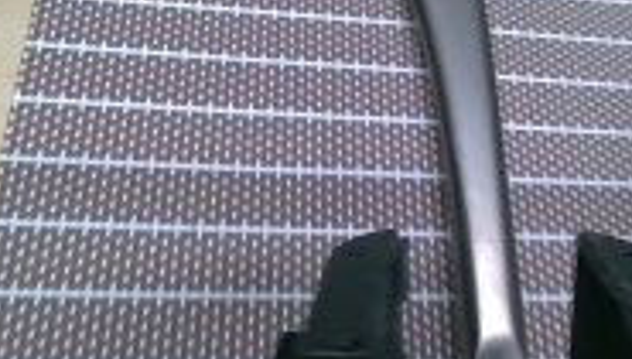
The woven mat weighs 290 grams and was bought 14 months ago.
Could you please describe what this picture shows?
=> A shiny, dark metallic handle-like object lies on a brownish woven mat with pale lines, with two black gripper fingers at the bottom of the view.
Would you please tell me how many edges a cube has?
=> A cube has 12 edges.
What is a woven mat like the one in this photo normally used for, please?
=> Protecting a table surface.
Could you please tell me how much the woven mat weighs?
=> The woven mat weighs 290 grams.
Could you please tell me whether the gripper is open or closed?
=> It is open.
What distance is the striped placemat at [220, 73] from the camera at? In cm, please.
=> The camera is 15.3 centimeters from the striped placemat at [220, 73].
